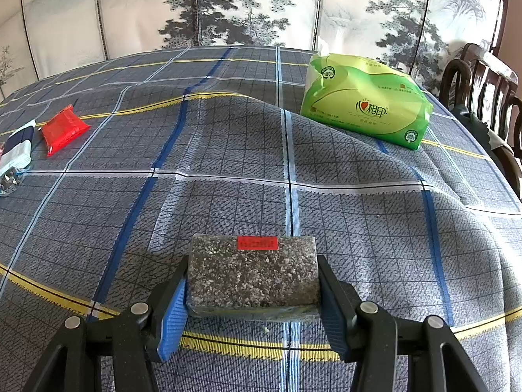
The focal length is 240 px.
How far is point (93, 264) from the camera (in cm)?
11.9
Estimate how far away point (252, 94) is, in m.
0.27
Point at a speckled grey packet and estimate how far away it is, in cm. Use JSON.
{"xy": [270, 285], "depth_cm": 9.7}
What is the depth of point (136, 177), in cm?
17.0
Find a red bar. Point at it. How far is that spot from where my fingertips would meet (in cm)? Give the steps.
Where the fingertips would meet: pixel (255, 266), depth ≈ 12.9 cm
Red bar: pixel (245, 242), depth ≈ 10.8 cm
Forward = object depth − fingertip depth = 10.8 − 12.9 = -2.1 cm
Right of the fingertips ≈ -0.5 cm
Down from the fingertips ≈ -1.7 cm
Distance = √(forward² + right² + down²) = √((-2.1)² + (-0.5)² + (-1.7)²) = 2.7 cm
